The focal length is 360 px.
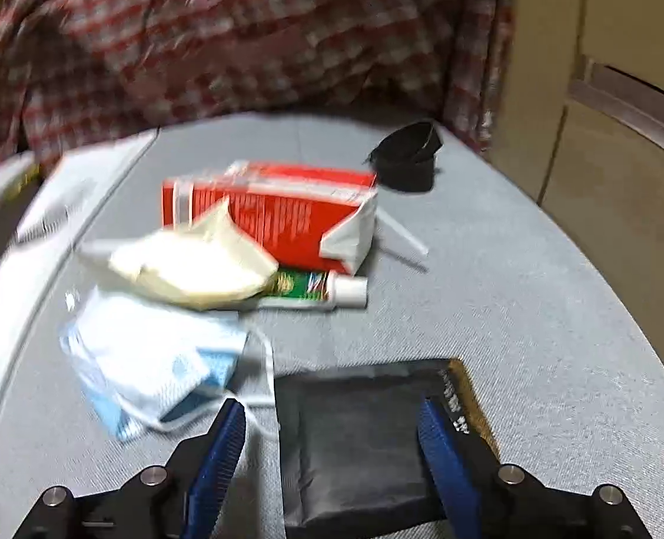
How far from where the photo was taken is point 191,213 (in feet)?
0.637

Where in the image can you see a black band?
[410, 162]

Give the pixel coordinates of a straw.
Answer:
[407,238]

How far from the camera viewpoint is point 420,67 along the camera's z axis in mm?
354

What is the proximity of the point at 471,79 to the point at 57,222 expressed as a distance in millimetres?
440

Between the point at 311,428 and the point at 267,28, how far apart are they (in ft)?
1.398

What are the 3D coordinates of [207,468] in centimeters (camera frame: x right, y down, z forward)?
(-3.0, 4.7, 7.4)

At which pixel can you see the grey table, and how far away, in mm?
(536, 343), 167 mm

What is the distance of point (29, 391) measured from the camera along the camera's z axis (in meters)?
0.142

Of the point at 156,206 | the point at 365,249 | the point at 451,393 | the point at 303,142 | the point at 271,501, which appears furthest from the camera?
the point at 303,142

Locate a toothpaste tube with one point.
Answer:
[324,290]

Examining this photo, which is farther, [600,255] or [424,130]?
[424,130]

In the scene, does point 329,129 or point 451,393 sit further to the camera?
point 329,129

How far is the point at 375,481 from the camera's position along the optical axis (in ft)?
0.367

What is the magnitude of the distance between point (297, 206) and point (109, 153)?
0.380 metres

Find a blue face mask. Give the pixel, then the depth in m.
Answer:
[149, 361], 0.132 m

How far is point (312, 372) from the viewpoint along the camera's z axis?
0.156 metres

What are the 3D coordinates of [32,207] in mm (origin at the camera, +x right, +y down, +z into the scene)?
(-354, -89, 319)

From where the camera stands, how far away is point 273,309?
0.188 meters

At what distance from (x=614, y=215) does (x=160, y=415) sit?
288 mm

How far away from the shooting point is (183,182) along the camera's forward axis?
198mm

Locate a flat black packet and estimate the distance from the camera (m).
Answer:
(361, 450), 0.121 m

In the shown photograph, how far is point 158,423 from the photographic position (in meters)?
0.124
